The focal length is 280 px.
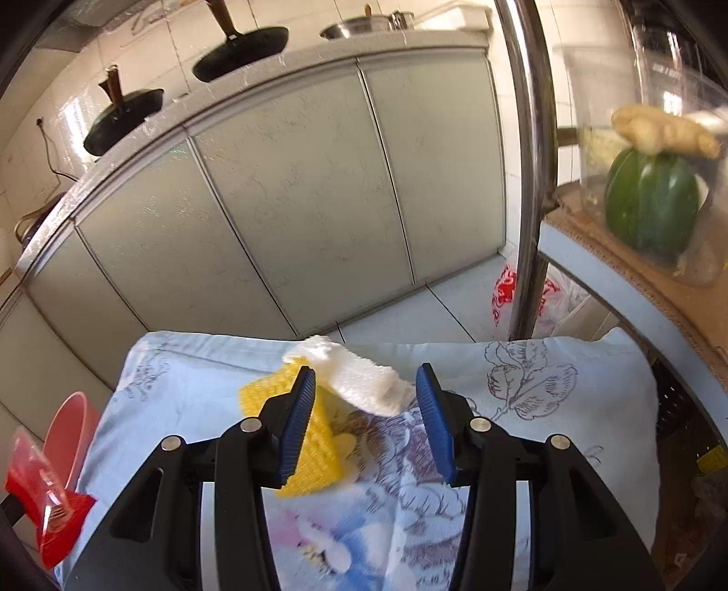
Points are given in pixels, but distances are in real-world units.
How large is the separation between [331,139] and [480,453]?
63.1 cm

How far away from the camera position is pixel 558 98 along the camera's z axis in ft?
1.307

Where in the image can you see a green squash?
(651, 205)

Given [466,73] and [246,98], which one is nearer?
[246,98]

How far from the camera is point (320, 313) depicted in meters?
0.816

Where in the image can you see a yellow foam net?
[314, 437]

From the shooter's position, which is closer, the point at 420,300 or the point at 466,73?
the point at 466,73

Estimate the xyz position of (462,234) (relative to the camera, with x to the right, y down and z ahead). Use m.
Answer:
(0.305, -0.205, 0.818)

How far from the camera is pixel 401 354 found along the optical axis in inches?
7.24

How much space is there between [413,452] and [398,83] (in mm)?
689

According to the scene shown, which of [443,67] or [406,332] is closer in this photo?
[443,67]

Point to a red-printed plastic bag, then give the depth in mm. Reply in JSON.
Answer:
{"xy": [505, 291], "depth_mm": 658}

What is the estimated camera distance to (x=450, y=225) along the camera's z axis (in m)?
0.782

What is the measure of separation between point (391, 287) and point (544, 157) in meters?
0.669

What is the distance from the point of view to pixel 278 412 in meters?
0.088

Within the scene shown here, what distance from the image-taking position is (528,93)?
0.523 ft

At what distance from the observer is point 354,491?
0.441 feet

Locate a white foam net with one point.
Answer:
(365, 378)

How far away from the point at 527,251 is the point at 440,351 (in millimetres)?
181

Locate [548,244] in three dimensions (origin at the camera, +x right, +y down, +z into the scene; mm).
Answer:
(182, -55, 232)

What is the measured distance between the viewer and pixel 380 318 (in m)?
0.878
